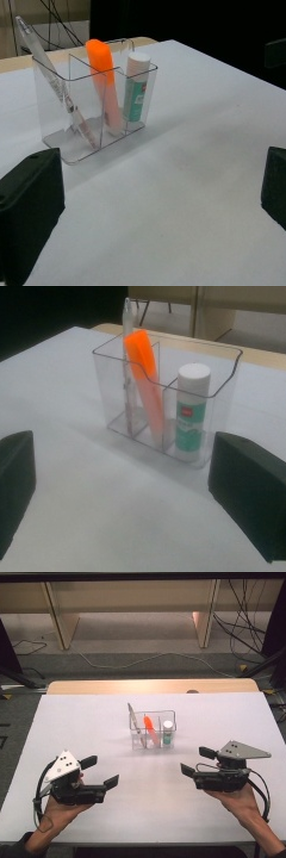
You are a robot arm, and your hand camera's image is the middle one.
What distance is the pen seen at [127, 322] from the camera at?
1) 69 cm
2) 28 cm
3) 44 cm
2) 28 cm
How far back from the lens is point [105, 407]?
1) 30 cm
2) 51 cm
1) 30 cm
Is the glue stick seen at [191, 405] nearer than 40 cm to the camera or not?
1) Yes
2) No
1) Yes
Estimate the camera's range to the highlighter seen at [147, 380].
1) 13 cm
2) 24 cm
2) 24 cm
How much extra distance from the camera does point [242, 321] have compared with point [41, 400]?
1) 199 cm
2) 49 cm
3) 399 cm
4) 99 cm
1) 199 cm
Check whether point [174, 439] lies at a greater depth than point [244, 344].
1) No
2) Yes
1) No
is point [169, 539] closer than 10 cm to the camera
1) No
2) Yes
1) No
